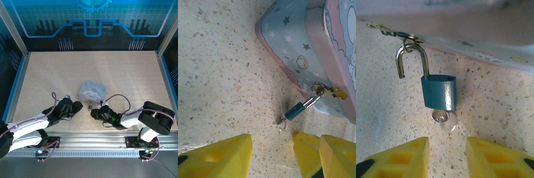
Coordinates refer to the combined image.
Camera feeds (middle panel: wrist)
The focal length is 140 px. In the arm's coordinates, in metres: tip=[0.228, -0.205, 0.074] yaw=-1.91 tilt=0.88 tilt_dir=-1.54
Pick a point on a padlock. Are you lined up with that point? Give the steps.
Padlock: pixel (295, 110)
Where the gripper would land if lowered vertically: (235, 116)
Offset right in the picture ≈ 0.063 m
Offset up in the picture ≈ -0.005 m (measured parallel to the ground, though from here the point appears above the landing spot)
Picture right, in the arm's axes = (cos(yaw), sin(yaw)) = (cos(-1.91), sin(-1.91)) = (-0.333, -0.943)
Picture up, in the arm's axes = (-sin(yaw), cos(yaw)) = (0.943, -0.333)
Move = offset right × picture right + offset up × picture up = 0.063 × (-0.333, -0.943) + (-0.005) × (0.943, -0.333) = (-0.026, -0.058) m
New position = tip + move = (0.228, -0.205) + (-0.026, -0.058) = (0.202, -0.263) m
Length of the move = √((-0.026)² + (-0.058)²) = 0.064 m
Lined up (within 0.02 m)? 0.064 ≥ 0.02, so no
